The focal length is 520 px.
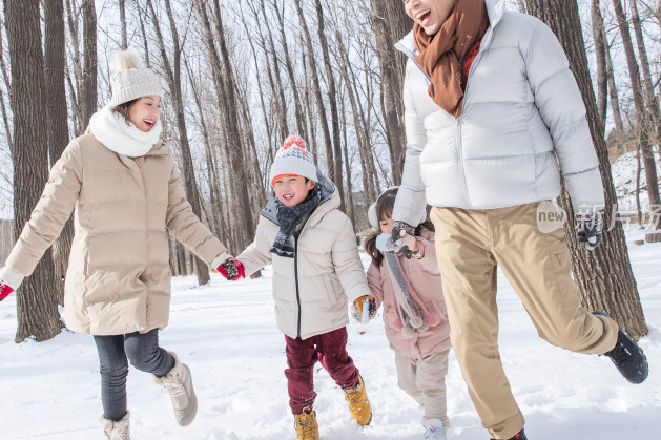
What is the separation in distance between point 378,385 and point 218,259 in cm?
143

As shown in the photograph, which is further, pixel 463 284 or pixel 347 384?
pixel 347 384

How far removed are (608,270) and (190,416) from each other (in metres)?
2.87

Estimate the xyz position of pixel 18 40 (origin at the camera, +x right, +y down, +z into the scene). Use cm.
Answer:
(-348, -201, 588)

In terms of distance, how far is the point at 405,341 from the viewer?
2835 mm

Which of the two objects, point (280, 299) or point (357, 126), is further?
point (357, 126)

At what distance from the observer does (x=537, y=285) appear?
2.05 meters

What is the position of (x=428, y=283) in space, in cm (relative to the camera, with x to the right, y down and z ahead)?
(55, 35, 288)

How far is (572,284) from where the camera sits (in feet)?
6.77

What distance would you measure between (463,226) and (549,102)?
2.00 feet

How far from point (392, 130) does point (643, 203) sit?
22244mm

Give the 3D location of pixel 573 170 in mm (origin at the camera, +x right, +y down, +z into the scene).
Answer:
(1004, -204, 2100)

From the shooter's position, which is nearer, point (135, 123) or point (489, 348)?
point (489, 348)

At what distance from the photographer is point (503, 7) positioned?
206 centimetres

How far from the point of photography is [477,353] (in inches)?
84.1

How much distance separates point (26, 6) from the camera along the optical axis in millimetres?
5897

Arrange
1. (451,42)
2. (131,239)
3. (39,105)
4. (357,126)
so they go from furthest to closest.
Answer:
(357,126), (39,105), (131,239), (451,42)

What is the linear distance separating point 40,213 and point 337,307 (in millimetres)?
1561

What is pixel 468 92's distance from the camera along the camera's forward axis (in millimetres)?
2103

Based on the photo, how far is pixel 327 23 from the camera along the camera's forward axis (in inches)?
804

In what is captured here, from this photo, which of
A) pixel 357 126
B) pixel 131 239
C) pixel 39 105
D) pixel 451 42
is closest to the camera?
pixel 451 42

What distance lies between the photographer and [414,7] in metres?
2.18

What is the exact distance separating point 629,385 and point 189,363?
3.26 m
